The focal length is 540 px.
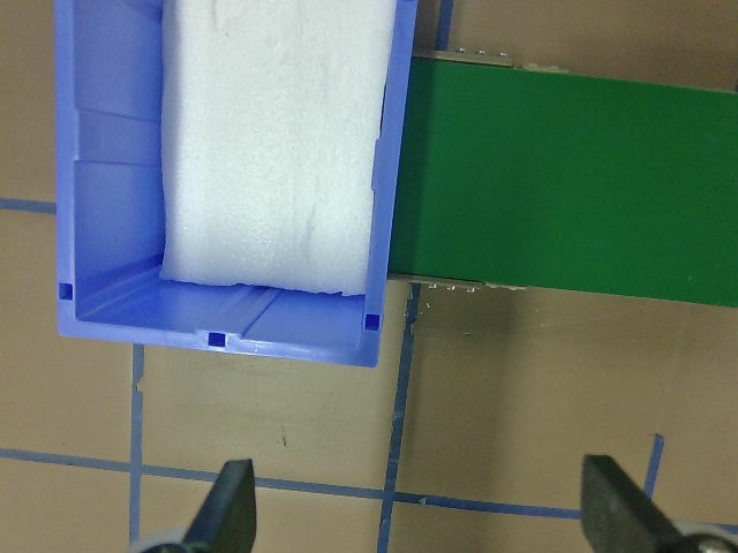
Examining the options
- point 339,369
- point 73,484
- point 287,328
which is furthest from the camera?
point 73,484

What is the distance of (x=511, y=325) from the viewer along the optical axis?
472mm

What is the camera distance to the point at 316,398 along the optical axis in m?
0.49

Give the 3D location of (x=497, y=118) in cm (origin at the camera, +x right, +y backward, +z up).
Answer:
(8.5, -38.3, 11.3)

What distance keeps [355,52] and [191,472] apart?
15.92 inches

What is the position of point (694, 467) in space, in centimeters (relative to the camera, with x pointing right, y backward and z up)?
(29.6, -50.2, -17.9)

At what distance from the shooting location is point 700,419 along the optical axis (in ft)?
1.61

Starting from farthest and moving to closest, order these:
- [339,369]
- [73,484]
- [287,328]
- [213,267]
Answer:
1. [73,484]
2. [339,369]
3. [213,267]
4. [287,328]

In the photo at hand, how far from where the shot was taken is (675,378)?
482 mm

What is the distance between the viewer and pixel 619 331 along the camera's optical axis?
0.47m

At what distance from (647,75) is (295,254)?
0.32 m

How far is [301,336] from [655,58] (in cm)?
35.0

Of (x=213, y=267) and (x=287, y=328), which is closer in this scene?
(x=287, y=328)

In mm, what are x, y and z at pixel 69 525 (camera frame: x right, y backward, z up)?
(-306, -531, -248)

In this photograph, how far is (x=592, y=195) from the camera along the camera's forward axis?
391mm

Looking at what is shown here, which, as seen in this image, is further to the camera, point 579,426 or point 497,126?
point 579,426

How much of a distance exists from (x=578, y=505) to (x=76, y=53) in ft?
1.79

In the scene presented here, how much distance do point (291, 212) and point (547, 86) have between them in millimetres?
212

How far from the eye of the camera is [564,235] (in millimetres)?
397

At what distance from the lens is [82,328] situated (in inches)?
13.45

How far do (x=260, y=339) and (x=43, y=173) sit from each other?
27.3 centimetres

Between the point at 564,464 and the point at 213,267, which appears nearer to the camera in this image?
the point at 213,267

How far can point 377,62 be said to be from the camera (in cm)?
40.4
